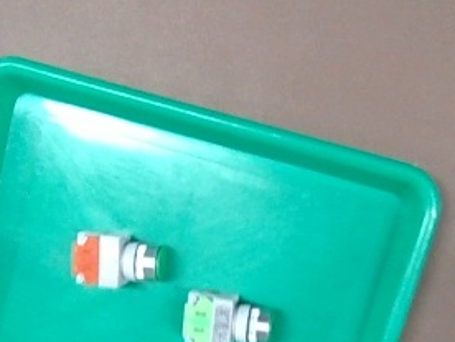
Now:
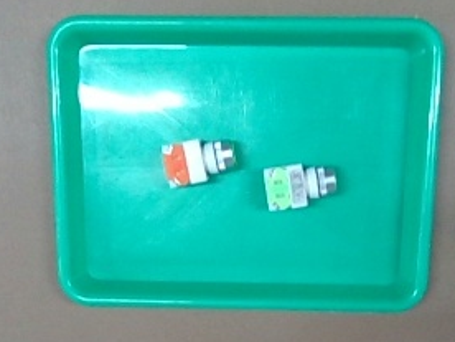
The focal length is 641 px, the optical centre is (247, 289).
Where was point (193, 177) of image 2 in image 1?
[103, 280]
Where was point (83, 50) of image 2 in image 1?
[21, 97]
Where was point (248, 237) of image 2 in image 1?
out of view
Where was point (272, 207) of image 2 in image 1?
[188, 341]
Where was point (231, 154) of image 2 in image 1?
[154, 264]
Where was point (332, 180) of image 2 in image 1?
[264, 328]
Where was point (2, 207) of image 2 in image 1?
out of view
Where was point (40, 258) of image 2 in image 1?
out of view
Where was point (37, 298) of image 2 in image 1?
out of view
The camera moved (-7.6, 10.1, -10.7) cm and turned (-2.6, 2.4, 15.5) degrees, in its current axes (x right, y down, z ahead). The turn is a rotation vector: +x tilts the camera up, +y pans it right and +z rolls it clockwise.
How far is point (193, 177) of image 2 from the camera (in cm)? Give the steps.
In image 1: (103, 280)
Lens distortion: small
With the camera's turn undone = (103, 280) rotated by (2.6, -2.4, -15.5) degrees = (74, 294)
Parallax in x = 74 - 193 = -119 px
Pixels from centre = 74 - 247 = -173 px
Depth = (focal length × move right - pixels from centre × move ahead) / parallax = (641 × (-7.6) - (-173) × (-10.7)) / (-119) = (-4871.6 - 1851.1) / (-119) = -6722.7 / (-119) = 56.5 cm
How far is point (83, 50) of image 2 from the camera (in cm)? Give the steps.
In image 1: (21, 97)
Lens distortion: small
With the camera's turn undone = (21, 97) rotated by (2.6, -2.4, -15.5) degrees = (-61, 135)
Parallax in x = -61 - 83 = -144 px
Pixels from centre = -61 - 247 = -308 px
Depth = (focal length × move right - pixels from centre × move ahead) / parallax = (641 × (-7.6) - (-308) × (-10.7)) / (-144) = (-4871.6 - 3295.6) / (-144) = -8167.2 / (-144) = 56.7 cm
